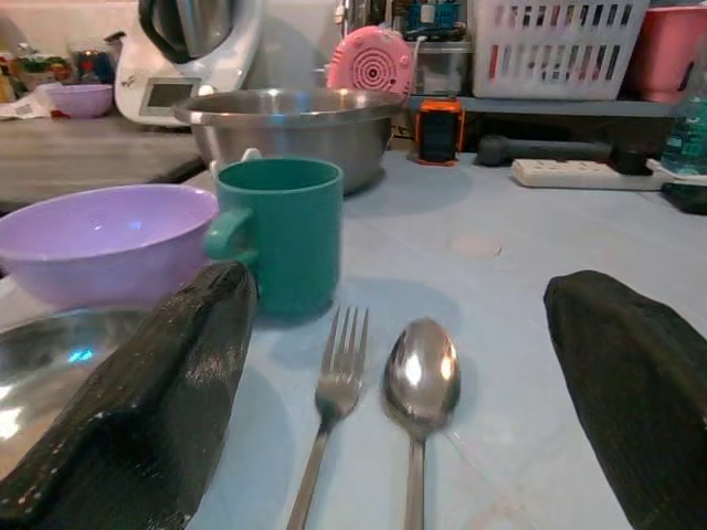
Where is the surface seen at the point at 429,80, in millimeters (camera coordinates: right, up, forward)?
(120, 284, 709)

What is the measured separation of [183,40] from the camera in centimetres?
85.2

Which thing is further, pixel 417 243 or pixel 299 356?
pixel 417 243

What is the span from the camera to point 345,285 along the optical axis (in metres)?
0.33

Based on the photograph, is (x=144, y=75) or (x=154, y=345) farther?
(x=144, y=75)

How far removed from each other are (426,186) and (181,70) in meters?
0.59

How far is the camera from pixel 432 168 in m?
0.63

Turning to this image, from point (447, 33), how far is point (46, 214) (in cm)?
59.5

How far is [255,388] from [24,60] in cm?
118.4

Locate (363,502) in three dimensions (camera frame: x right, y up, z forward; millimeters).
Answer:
(4, -97, 179)

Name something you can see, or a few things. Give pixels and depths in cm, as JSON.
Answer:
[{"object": "spoon", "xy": [419, 374], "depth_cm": 22.1}]

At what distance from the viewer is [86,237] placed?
0.34 meters

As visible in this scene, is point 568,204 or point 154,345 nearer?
point 154,345

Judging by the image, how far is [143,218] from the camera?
359 mm

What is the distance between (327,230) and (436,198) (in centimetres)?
27.2

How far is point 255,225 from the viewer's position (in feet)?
0.81

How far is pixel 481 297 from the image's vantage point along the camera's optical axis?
1.043ft

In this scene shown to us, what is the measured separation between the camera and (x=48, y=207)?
324mm
